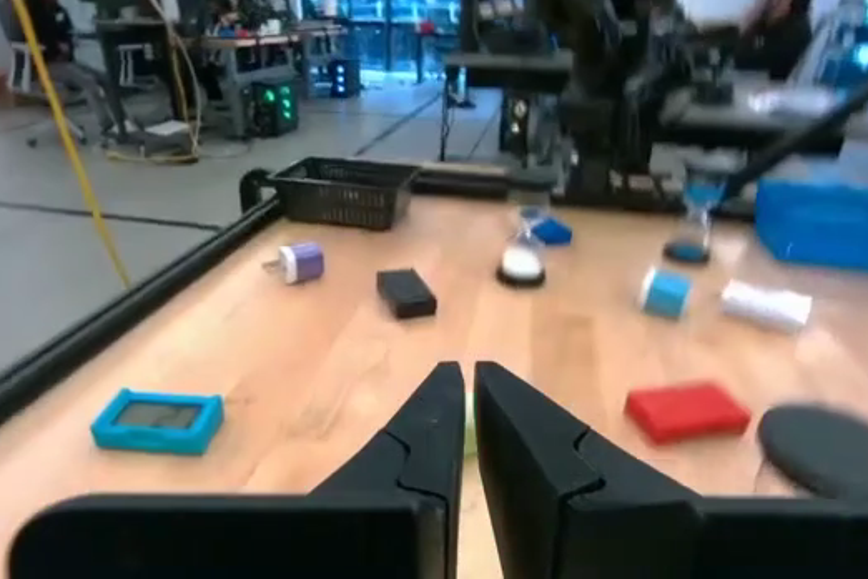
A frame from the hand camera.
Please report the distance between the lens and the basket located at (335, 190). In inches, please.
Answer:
23.3
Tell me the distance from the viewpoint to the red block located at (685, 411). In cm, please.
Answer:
31.4
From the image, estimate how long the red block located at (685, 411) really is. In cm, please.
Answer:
6.4
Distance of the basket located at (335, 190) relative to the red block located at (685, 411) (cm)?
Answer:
41.2
